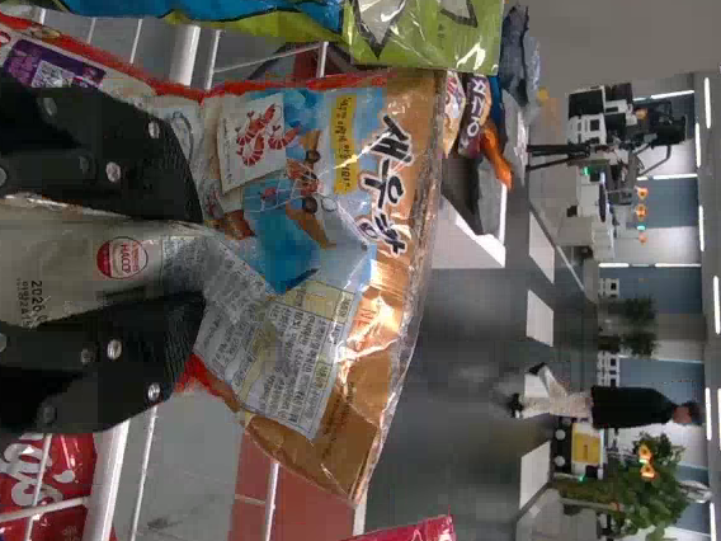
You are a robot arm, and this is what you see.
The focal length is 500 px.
<question>Distance between the surface at column 320, row 368 and the surface at column 319, row 325 please
[cm]</question>
<answer>1.2 cm</answer>
<question>what depth is the surface at column 319, row 325 at
[cm]</question>
<answer>14.3 cm</answer>
<question>Camera-to-surface at column 226, row 198 range (cm)?</question>
<answer>15.6 cm</answer>
<question>What's the range from the camera to the surface at column 93, row 301 (cm)?</question>
<answer>14.1 cm</answer>
<question>Estimate the camera's range to the surface at column 320, row 368. [cm]</question>
<answer>14.3 cm</answer>
<question>distance from camera to the surface at column 515, row 89 (cm)?</question>
<answer>137.5 cm</answer>
<question>how far away is the surface at column 502, row 164 from the camera in this shot
[cm]</question>
<answer>134.5 cm</answer>
<question>The surface at column 460, row 24 is how far from the camera (cm)?</question>
<answer>19.0 cm</answer>
